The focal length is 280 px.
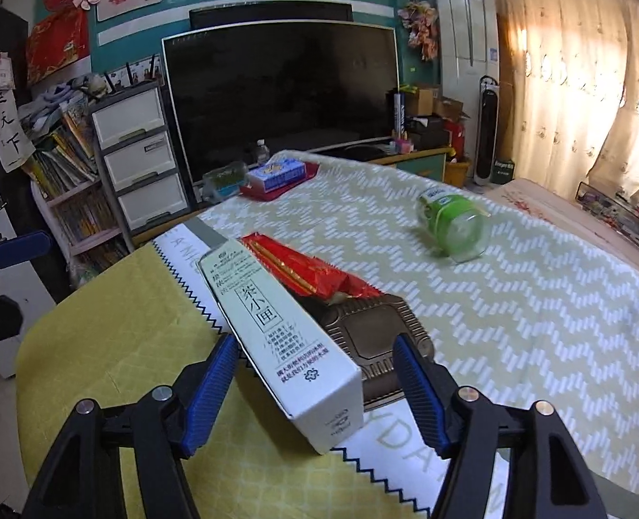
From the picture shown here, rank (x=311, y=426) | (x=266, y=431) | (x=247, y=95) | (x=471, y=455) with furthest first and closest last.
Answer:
(x=247, y=95) > (x=266, y=431) > (x=311, y=426) > (x=471, y=455)

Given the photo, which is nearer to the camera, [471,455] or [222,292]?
[471,455]

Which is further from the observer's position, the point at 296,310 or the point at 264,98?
the point at 264,98

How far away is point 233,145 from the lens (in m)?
1.363

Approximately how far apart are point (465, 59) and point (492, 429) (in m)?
2.546

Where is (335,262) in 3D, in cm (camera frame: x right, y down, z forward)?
(1.5, 0.3, 25.9)

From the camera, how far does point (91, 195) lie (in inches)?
39.29

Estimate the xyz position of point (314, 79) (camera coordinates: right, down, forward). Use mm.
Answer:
(-22, -1041, 1387)

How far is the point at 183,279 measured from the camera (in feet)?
0.846

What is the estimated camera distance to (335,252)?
10.66 inches

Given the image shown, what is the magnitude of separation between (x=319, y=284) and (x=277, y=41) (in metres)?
1.567

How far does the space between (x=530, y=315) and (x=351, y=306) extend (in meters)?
0.154

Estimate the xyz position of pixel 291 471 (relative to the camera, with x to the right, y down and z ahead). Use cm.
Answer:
(-1.4, 11.3, 11.9)

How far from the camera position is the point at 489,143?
178.4 cm

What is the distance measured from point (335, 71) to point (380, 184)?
1.474 metres

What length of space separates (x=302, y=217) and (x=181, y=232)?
160 millimetres

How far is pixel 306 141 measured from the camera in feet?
5.166

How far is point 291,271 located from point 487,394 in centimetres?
14.3

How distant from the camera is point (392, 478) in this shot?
11.0 cm

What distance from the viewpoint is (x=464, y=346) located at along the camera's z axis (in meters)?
0.171

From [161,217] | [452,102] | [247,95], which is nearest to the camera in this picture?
[161,217]

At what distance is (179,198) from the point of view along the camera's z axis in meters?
1.150

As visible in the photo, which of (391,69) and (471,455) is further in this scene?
(391,69)
